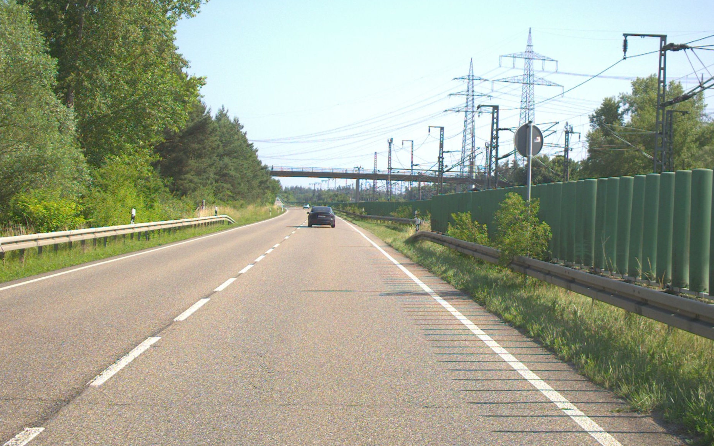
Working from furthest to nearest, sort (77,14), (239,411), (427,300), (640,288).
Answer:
(77,14), (427,300), (640,288), (239,411)

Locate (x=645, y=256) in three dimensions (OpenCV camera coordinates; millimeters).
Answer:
(3373, 389, 15402)

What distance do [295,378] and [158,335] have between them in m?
3.97

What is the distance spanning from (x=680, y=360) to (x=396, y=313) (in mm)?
7003

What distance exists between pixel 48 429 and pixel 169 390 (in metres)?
1.94

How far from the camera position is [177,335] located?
15112mm

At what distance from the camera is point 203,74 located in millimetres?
78379

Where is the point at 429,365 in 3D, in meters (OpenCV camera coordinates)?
(0.69, 1.36, 12.63)

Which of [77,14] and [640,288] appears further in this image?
[77,14]

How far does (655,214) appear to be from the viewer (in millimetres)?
15308

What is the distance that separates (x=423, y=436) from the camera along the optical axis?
8.69 metres

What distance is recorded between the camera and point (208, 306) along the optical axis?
19119 millimetres

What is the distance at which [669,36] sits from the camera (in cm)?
4883

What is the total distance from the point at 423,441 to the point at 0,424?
2.89 m

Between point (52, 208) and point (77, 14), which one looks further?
point (77, 14)

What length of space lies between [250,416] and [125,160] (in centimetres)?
5864

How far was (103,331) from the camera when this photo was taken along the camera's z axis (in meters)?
15.6

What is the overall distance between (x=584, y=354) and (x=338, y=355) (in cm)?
246

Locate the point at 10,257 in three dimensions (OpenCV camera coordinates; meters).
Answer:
(-7.80, 0.77, 29.55)

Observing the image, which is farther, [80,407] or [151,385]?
[151,385]

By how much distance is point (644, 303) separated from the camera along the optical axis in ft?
46.8

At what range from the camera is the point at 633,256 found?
16.1 m

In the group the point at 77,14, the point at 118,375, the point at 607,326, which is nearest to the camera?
the point at 118,375
